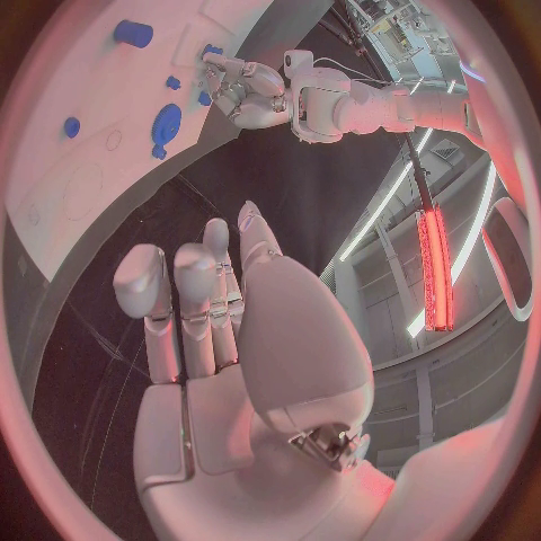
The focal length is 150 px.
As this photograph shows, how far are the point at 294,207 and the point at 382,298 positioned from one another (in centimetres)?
241.5

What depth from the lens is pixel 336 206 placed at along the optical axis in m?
1.150

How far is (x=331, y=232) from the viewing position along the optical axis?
1.273 m

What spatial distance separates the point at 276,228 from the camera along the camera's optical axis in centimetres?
118.0

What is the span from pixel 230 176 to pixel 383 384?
7.671ft

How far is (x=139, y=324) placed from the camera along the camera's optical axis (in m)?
0.539

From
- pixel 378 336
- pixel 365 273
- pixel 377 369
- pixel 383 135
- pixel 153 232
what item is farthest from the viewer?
pixel 365 273

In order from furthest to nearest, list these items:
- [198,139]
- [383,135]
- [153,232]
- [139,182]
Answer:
[383,135] → [153,232] → [198,139] → [139,182]

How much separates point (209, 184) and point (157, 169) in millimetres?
648

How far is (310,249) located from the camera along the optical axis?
1.342 meters

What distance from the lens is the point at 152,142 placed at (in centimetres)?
17.8

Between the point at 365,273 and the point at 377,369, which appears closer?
the point at 377,369

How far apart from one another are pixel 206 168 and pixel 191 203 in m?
0.210

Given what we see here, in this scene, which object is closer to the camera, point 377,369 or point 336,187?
point 336,187

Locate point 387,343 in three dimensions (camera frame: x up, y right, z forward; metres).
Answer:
(-0.959, 1.985, 1.894)

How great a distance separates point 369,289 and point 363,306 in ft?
0.951

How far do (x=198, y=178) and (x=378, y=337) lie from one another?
9.708 feet

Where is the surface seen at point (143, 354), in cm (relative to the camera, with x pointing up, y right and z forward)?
(-30.8, -55.1, 51.7)

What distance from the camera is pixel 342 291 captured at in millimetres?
2072

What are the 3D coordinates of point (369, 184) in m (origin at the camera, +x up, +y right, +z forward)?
(0.597, 0.904, 1.062)

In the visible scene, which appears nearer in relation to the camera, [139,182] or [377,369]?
[139,182]

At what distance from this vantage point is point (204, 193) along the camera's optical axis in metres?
0.815

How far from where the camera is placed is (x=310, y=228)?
122.8cm
